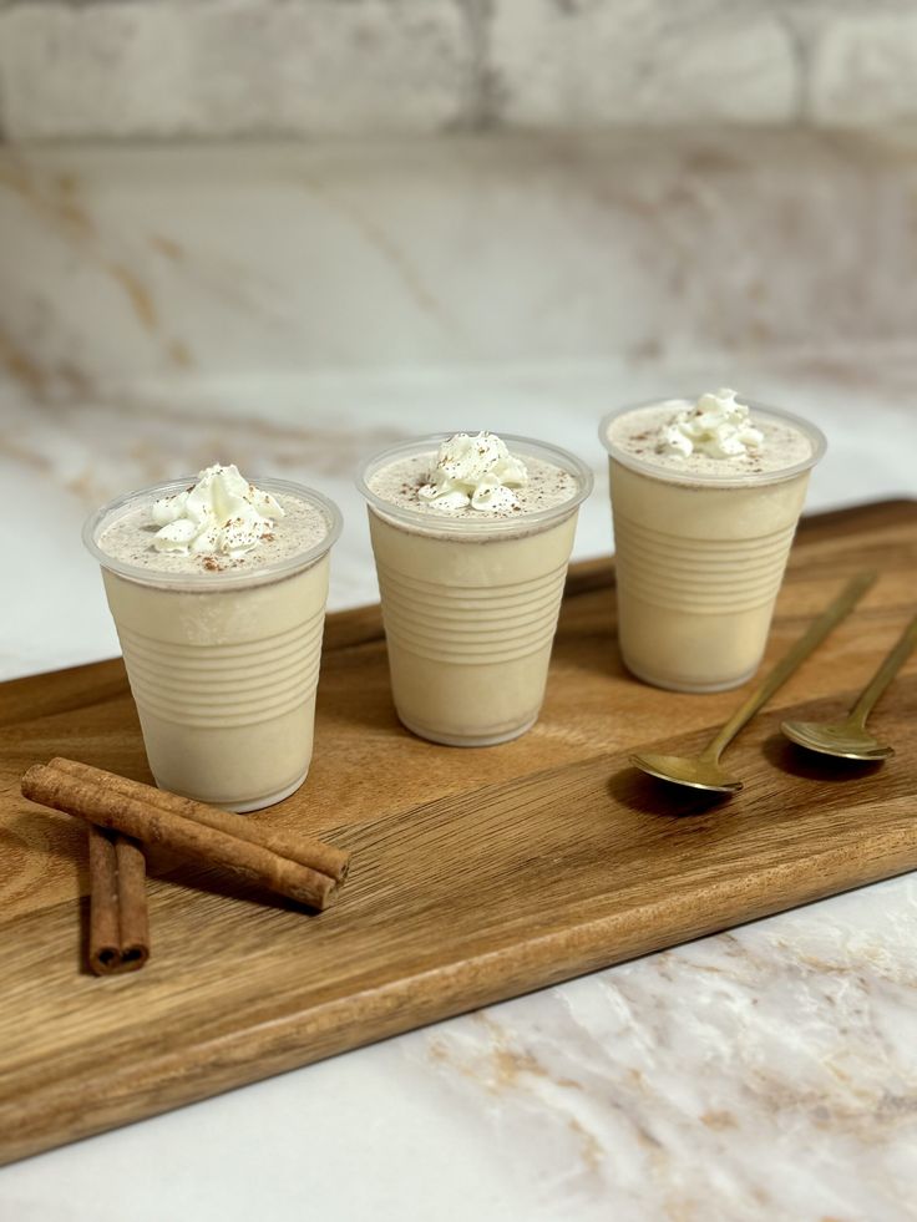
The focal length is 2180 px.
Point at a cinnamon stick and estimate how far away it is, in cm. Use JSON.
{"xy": [176, 831], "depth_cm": 54.8}
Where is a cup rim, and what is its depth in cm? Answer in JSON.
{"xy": [209, 577], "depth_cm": 54.0}
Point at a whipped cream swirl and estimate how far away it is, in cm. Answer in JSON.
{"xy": [214, 516], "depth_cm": 56.0}
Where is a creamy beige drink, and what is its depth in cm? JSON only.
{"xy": [221, 628], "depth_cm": 54.8}
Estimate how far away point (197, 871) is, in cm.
55.4
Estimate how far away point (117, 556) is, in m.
0.554
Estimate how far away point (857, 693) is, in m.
0.651
